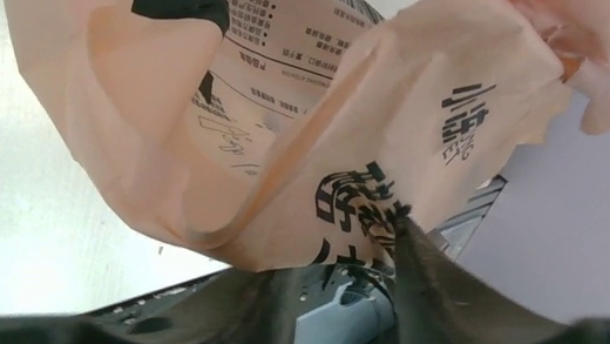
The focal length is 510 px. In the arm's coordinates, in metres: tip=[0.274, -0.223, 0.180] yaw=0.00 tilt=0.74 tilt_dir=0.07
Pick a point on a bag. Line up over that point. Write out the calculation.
Bag: at (278, 162)
Where the gripper would land: (102, 1)
Offset right in the picture ≈ -0.020 m, ignoring height (the point only appears right of the landing spot because of the viewpoint)
Offset up in the picture ≈ 0.042 m, ignoring height (the point only appears below the landing spot because of the viewpoint)
Picture right, in the arm's axes = (cos(yaw), sin(yaw)) = (cos(0.00), sin(0.00)) = (1.000, 0.000)
Picture up, in the arm's axes = (-sin(yaw), cos(yaw)) = (0.000, 1.000)
Move = offset right × picture right + offset up × picture up = -0.020 × (1.000, 0.000) + 0.042 × (0.000, 1.000) = (-0.020, 0.042) m
New position = tip + move = (0.274, -0.223) + (-0.020, 0.042) = (0.254, -0.181) m
Length of the move = √((-0.020)² + 0.042²) = 0.047 m
Lined up to begin with (within 0.02 m)? 0.047 ≥ 0.02, so no
